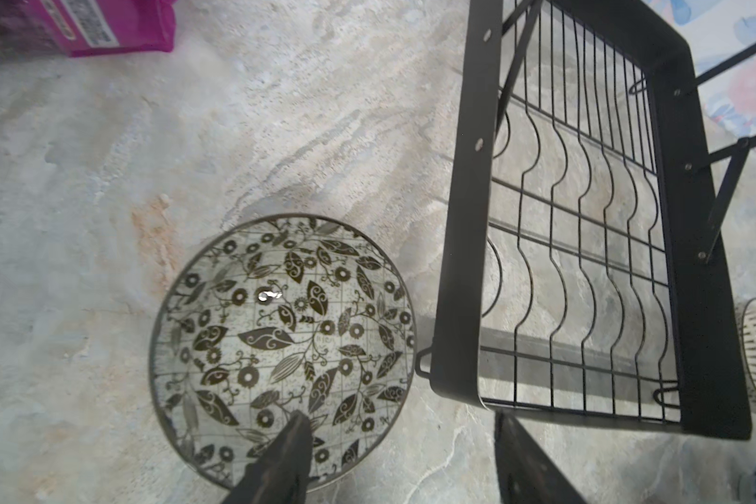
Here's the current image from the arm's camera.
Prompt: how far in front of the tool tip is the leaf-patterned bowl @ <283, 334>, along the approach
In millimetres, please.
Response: The leaf-patterned bowl @ <283, 334> is 86 mm ahead.

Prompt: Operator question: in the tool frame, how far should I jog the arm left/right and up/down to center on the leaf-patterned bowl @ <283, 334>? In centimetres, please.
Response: It's 7.4 cm to the left and 4.4 cm down.

